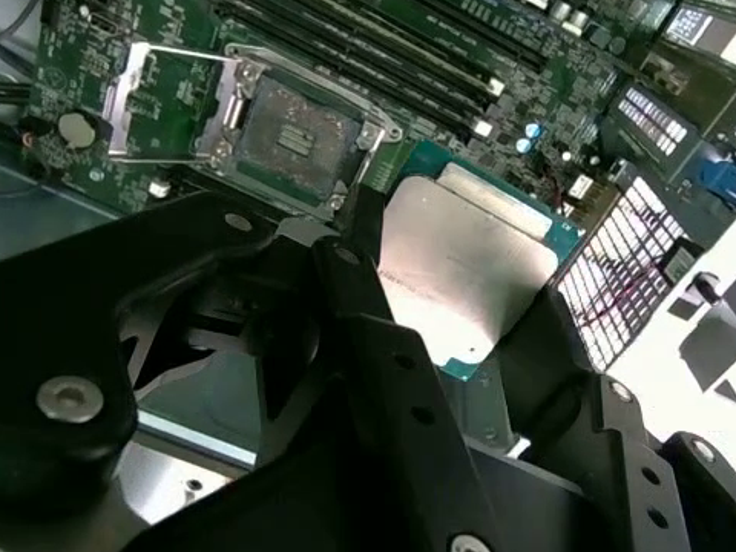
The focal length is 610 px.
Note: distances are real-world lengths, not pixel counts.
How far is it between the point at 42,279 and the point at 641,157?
0.276 metres

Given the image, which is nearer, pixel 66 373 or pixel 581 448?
pixel 66 373

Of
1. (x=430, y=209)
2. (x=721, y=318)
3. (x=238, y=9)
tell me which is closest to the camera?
(x=430, y=209)

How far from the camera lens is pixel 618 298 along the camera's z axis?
10.12 inches

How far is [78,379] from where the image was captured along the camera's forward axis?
65 mm

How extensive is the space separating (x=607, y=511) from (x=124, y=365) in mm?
66

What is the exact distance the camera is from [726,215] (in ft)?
0.672

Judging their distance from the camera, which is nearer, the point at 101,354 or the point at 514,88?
the point at 101,354

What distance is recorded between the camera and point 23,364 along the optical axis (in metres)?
0.064

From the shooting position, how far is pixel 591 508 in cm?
8.5

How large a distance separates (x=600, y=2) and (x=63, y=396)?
0.315 m

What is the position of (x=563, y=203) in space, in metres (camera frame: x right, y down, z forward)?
(0.110, -0.041, 0.336)

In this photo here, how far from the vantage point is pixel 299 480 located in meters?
0.070

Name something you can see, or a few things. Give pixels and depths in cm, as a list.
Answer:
- chip [460,258]: 14.3 cm

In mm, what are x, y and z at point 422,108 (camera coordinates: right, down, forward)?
(30, -91, 332)

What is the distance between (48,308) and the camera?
73 mm

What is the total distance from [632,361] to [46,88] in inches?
13.16

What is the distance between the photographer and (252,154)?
1.156ft
